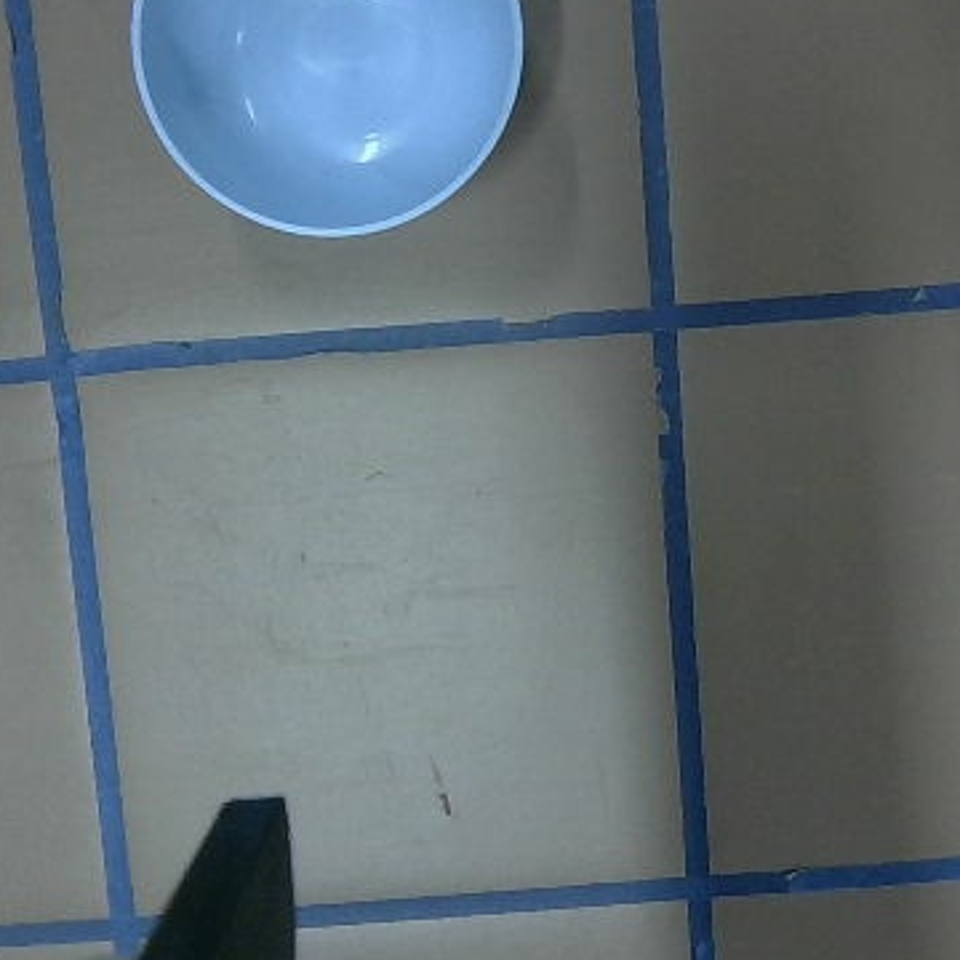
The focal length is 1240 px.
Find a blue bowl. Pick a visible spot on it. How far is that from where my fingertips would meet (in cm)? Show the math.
Where the fingertips would meet: at (660, 819), depth: about 16.0 cm
Blue bowl: at (324, 17), depth: about 47.0 cm
Forward = object depth - fingertip depth = 47.0 - 16.0 = 31.0 cm
Right of the fingertips: about -10.4 cm
Down from the fingertips: about -19.4 cm
Straight-line distance = sqrt(forward^2 + right^2 + down^2) = sqrt(31.0^2 + (-10.4)^2 + (-19.4)^2) = 38.0 cm
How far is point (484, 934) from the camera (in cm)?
52.1
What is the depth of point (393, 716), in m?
0.512
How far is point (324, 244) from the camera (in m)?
0.492
